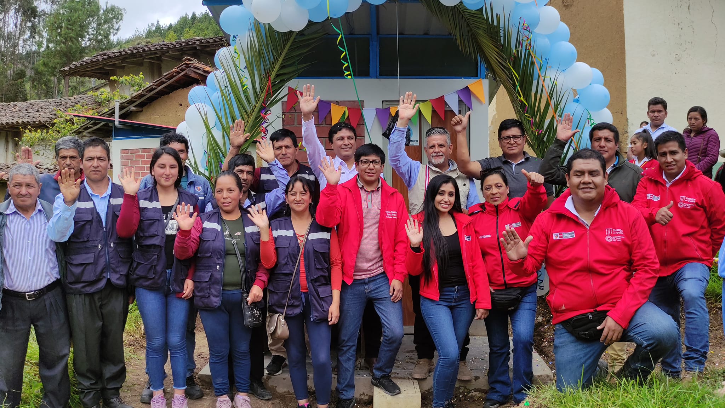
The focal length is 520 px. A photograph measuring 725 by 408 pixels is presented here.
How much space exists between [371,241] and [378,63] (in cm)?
281

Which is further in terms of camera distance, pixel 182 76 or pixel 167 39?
pixel 167 39

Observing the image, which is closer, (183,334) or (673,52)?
(183,334)

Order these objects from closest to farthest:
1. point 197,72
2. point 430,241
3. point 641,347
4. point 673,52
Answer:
point 641,347
point 430,241
point 673,52
point 197,72

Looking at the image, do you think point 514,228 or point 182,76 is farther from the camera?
point 182,76

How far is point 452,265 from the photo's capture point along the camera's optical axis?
12.3ft

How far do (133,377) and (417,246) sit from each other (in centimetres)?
301

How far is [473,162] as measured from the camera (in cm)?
415

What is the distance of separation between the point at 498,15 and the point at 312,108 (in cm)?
191

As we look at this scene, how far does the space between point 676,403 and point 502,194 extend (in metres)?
1.65

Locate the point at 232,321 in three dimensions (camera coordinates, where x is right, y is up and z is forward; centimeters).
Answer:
(-95, -86, 378)

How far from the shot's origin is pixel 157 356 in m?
3.72

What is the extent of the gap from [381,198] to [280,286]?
0.99 m

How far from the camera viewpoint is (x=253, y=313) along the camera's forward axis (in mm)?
3662

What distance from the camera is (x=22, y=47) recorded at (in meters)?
39.3

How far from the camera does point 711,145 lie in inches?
269

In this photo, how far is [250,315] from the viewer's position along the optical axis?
3.65 m

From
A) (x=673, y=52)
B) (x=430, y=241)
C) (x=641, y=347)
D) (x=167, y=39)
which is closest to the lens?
(x=641, y=347)

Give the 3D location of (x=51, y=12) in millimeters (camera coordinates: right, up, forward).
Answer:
(-24194, 14927, 40094)

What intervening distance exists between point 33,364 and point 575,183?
4623mm

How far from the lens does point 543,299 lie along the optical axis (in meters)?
6.48

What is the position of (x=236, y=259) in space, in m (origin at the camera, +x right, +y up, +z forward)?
(-0.91, -0.40, 3.71)

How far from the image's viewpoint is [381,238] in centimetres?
385
